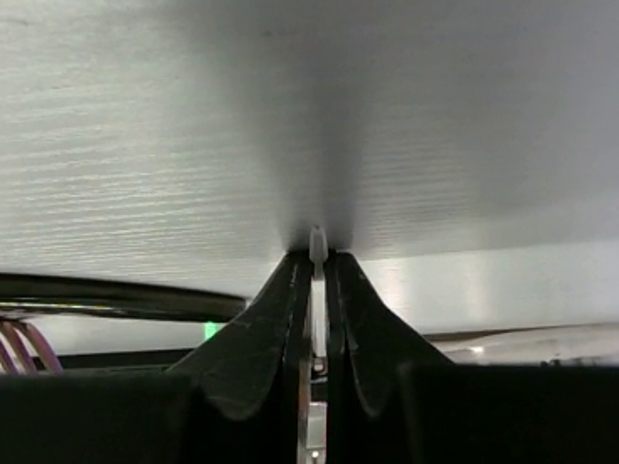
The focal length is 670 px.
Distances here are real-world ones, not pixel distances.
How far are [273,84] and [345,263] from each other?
7.0 cm

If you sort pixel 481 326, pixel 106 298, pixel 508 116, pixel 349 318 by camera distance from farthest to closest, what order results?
pixel 481 326
pixel 106 298
pixel 349 318
pixel 508 116

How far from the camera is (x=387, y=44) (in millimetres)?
61

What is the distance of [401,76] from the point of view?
6.7cm

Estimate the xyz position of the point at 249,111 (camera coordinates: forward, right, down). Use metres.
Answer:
(0.073, -0.007, -0.013)

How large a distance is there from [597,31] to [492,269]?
0.12m

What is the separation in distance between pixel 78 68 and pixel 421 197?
0.204 feet

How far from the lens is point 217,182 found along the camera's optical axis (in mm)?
95

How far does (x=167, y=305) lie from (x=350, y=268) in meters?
0.07

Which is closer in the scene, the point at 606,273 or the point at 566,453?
the point at 566,453

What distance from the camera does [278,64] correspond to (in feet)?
0.21

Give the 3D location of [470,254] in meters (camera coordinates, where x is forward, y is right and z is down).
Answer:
(0.155, 0.037, 0.005)

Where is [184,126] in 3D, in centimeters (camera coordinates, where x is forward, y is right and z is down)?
(7.6, -1.4, -1.2)

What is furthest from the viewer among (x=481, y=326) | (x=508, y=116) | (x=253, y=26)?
(x=481, y=326)

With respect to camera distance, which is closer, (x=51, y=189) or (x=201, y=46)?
(x=201, y=46)

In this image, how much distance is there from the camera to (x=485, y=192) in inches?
4.25

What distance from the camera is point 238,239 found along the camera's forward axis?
0.13 metres

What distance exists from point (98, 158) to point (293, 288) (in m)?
0.04

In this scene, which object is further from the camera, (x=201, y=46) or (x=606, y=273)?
(x=606, y=273)

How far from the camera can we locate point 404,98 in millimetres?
72

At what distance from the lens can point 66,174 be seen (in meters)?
0.09

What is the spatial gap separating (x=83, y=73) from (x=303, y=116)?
25 mm

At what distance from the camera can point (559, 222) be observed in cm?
12.9
